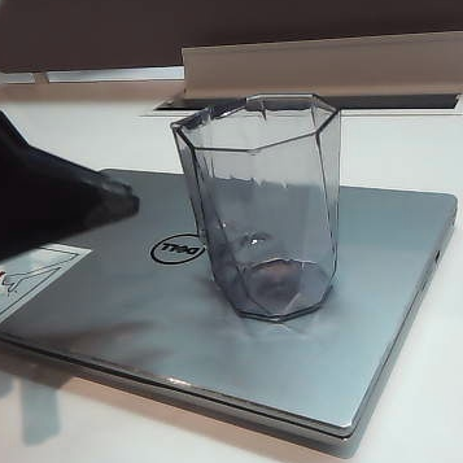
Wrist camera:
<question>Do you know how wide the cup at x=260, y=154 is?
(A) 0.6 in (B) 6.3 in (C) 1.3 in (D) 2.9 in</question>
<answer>(D)</answer>
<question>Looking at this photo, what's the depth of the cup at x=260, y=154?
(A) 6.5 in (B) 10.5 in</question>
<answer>(B)</answer>
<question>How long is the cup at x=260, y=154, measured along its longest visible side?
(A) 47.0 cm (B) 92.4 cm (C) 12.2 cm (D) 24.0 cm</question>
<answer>(C)</answer>
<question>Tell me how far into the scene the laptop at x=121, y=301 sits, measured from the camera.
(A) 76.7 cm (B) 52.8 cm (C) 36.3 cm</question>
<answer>(C)</answer>
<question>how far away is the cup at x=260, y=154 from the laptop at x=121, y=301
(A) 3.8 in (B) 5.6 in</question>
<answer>(B)</answer>
